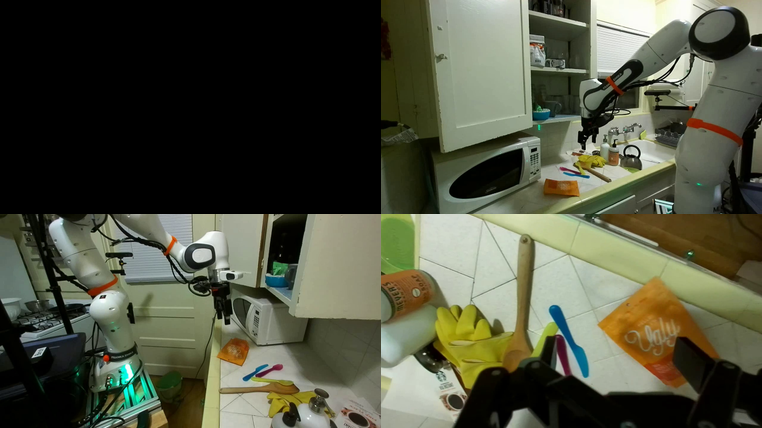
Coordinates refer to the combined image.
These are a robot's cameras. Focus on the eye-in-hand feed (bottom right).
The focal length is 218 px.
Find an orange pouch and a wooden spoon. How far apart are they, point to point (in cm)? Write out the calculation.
Orange pouch: pixel (648, 327), depth ≈ 38.8 cm
Wooden spoon: pixel (523, 288), depth ≈ 39.3 cm
Difference across the image ≈ 23.4 cm
Depth difference = 39.3 − 38.8 = 0.5 cm
Total distance = √(difference across the image² + depth difference²) = √(23.4² + 0.5²) = 23.4 cm
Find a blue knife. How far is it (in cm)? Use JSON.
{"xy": [567, 332], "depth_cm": 43.5}
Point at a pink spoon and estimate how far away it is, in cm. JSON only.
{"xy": [563, 356], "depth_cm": 45.6}
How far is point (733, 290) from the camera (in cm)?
35.9
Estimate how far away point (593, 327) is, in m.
0.42
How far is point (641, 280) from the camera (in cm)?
37.0
